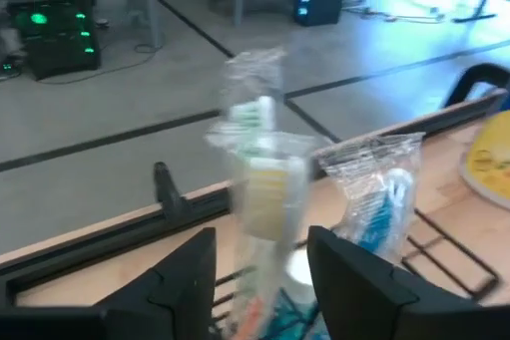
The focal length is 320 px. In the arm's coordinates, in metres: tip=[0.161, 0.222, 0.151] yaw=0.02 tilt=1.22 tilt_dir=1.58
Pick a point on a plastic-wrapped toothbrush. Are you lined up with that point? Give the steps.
Plastic-wrapped toothbrush: at (255, 170)
Spot straight below the gripper: (266, 238)
Offset right in the picture ≈ -0.006 m
Offset up in the picture ≈ 0.009 m
Picture right, in the arm's axes = (cos(yaw), sin(yaw)) = (cos(0.02), sin(0.02)) = (1.000, 0.020)
Picture up, in the arm's axes = (-sin(yaw), cos(yaw)) = (-0.020, 1.000)
Move = offset right × picture right + offset up × picture up = -0.006 × (1.000, 0.020) + 0.009 × (-0.020, 1.000) = (-0.006, 0.009) m
Target = tip + move = (0.161, 0.222) + (-0.006, 0.009) = (0.155, 0.231) m
Length of the move = √((-0.006)² + 0.009²) = 0.011 m
Lined up (within 0.02 m)? 0.011 < 0.02, so yes
